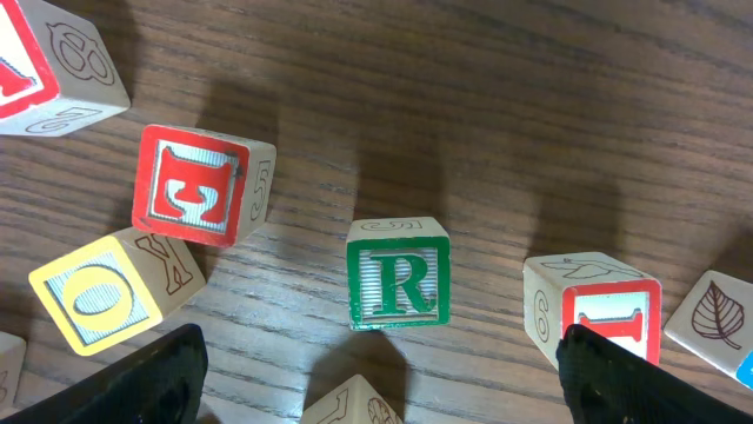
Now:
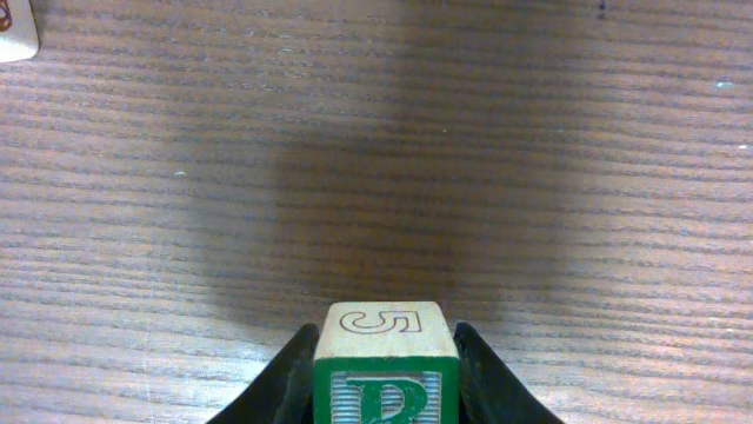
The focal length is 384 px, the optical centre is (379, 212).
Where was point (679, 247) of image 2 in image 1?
out of view
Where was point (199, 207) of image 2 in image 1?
out of view
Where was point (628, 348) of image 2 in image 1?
out of view
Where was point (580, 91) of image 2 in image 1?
out of view
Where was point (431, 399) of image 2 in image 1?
moved
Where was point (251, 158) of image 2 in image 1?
out of view
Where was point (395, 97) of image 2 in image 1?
out of view
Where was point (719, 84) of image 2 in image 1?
out of view
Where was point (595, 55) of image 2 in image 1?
out of view
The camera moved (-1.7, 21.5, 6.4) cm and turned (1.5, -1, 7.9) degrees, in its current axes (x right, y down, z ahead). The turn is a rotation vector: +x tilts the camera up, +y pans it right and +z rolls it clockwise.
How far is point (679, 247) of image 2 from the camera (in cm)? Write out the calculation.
Same point in image 1: out of view, so can't triangulate
Depth by eye ~ 10.6 cm
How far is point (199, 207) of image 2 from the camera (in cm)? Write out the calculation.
Same point in image 1: out of view, so can't triangulate
Depth by eye ~ 10.2 cm
